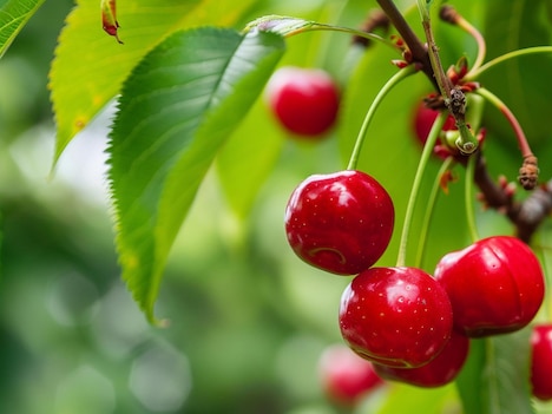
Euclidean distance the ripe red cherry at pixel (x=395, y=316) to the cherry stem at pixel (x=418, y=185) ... 3 centimetres.
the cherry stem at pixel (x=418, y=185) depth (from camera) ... 28 centimetres.
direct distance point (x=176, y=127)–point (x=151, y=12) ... 4 centimetres.
